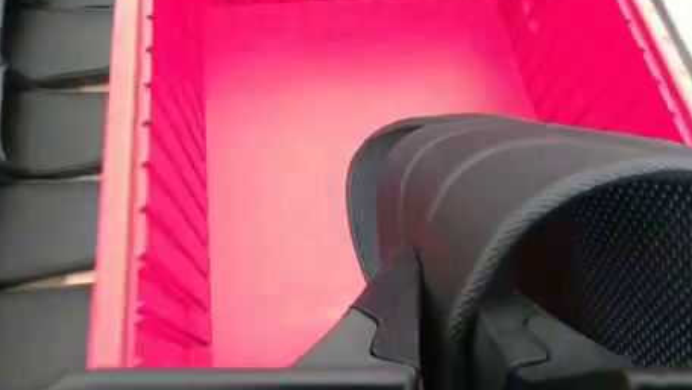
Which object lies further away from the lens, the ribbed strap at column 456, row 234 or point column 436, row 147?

Point column 436, row 147

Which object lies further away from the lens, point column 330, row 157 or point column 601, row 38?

Point column 330, row 157

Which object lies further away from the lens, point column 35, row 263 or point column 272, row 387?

Point column 35, row 263

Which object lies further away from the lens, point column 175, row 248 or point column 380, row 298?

Point column 175, row 248

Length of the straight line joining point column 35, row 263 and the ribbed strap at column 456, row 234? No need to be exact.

About 47 centimetres

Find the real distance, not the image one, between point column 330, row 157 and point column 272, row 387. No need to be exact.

About 49 centimetres

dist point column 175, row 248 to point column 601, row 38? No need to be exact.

About 39 centimetres

